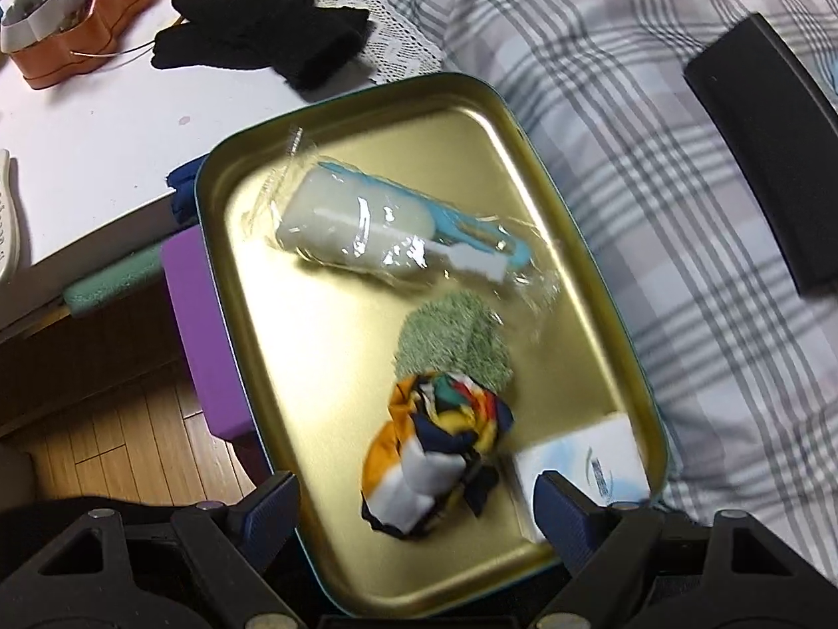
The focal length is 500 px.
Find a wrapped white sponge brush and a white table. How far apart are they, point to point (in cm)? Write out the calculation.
Wrapped white sponge brush: at (375, 230), depth ≈ 25.7 cm
White table: at (82, 151), depth ≈ 33.1 cm
Gap across the image ≈ 29.7 cm
Depth gap = 33.1 − 25.7 = 7.4 cm
Straight-line distance = √(gap across the image² + depth gap²) = √(29.7² + 7.4²) = 30.6 cm
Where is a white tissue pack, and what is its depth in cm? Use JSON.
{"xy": [582, 463], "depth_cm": 24.1}
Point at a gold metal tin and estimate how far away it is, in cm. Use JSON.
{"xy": [342, 570], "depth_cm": 24.3}
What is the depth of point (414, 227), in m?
0.26
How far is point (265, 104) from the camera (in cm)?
33.9
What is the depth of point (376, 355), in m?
0.27
